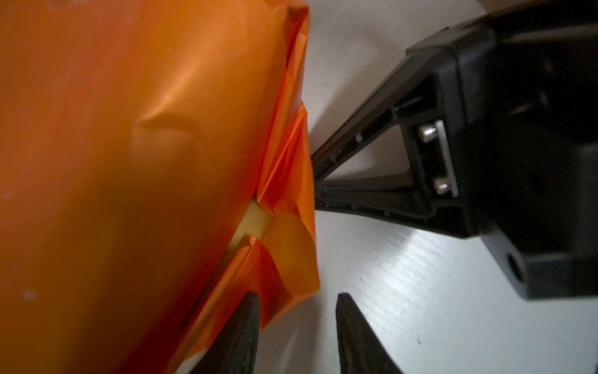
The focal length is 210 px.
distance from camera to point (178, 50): 2.2 inches
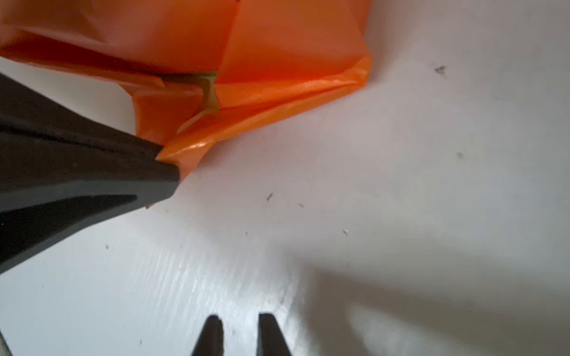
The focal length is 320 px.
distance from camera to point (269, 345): 3.3 inches
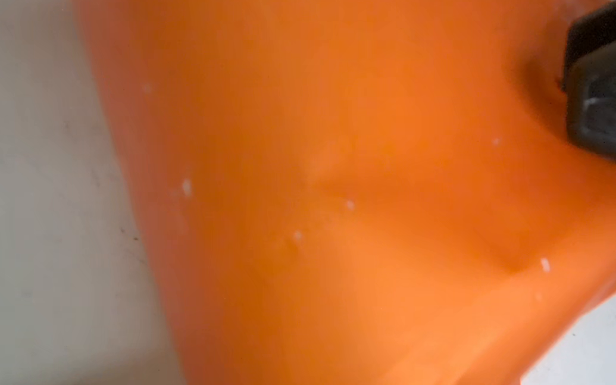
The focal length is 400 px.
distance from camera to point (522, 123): 2.9 inches
